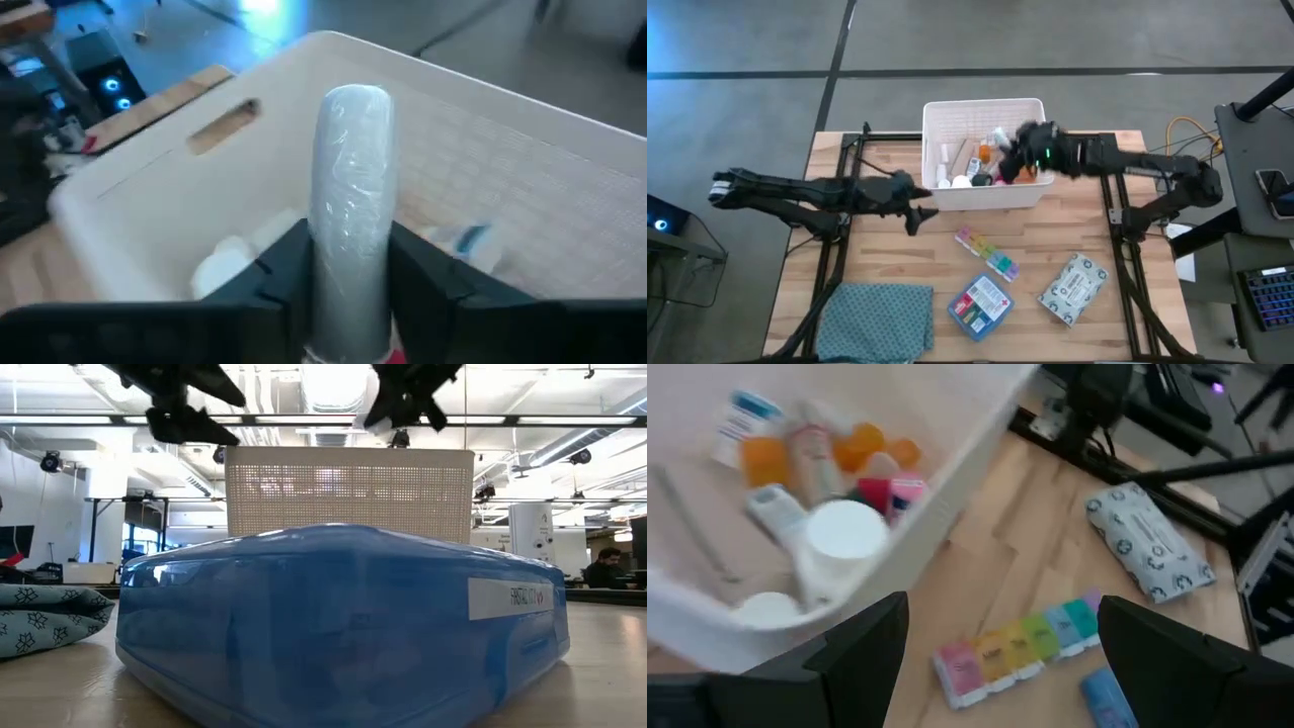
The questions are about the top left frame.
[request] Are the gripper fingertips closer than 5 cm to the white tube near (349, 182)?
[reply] Yes.
